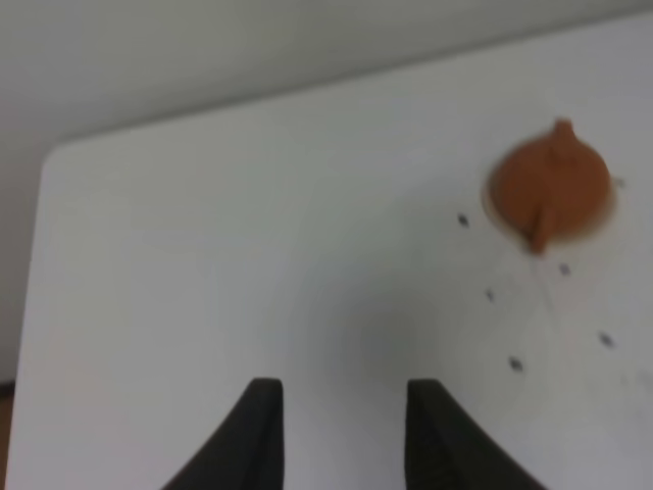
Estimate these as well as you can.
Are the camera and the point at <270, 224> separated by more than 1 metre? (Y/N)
N.
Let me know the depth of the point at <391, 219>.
Approx. 0.551 metres.
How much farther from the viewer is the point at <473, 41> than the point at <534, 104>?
Approx. 0.117 metres.
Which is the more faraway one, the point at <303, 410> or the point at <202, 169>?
The point at <202, 169>.
